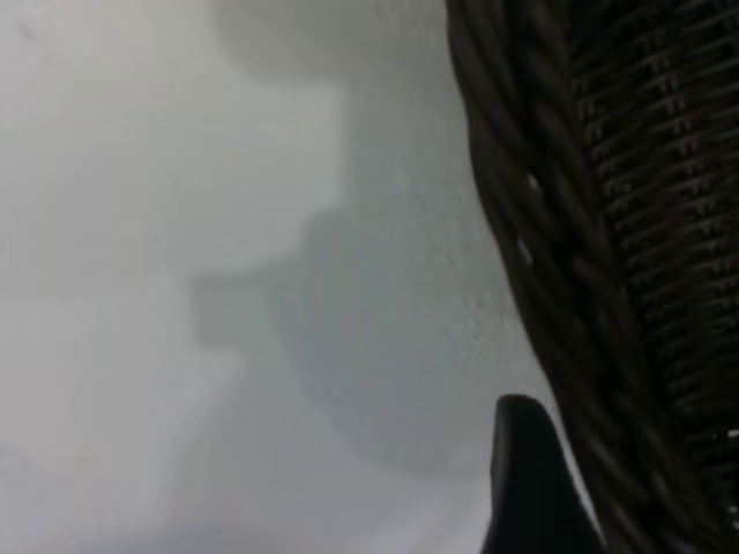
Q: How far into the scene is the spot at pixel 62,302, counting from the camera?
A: 8.4 in or so.
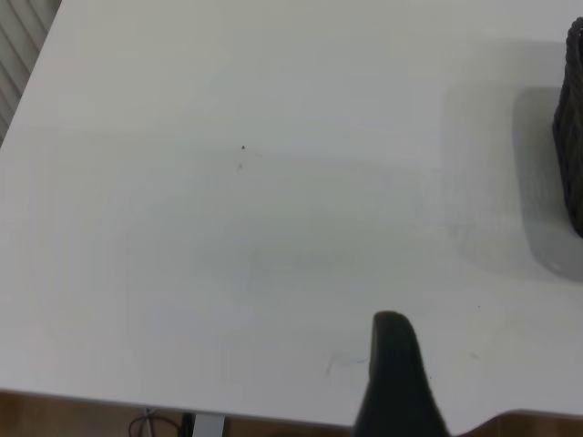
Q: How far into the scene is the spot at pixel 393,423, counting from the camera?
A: 3.4 in or so.
